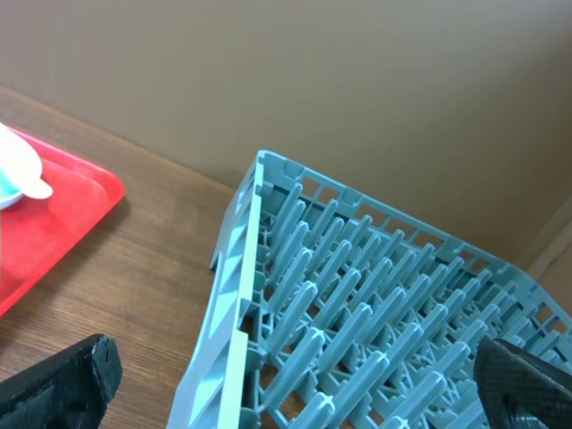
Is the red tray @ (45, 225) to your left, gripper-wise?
Yes.
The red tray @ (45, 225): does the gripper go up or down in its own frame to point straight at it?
Down.
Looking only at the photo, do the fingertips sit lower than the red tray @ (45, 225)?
Yes.
